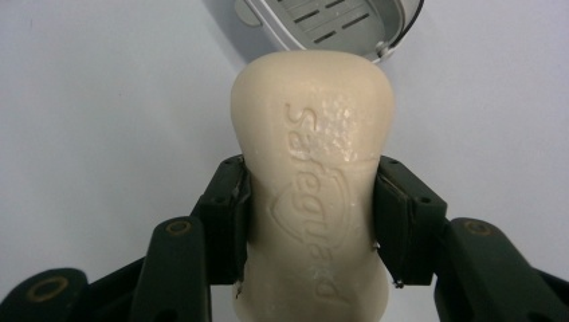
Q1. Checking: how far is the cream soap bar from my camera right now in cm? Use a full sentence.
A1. Relative to the camera, the cream soap bar sits at a depth of 8.1 centimeters.

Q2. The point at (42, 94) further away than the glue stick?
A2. I don't see the glue stick anywhere in the frame.

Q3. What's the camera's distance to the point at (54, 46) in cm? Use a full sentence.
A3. The photo places the point at (54, 46) at a depth of 19.2 centimeters.

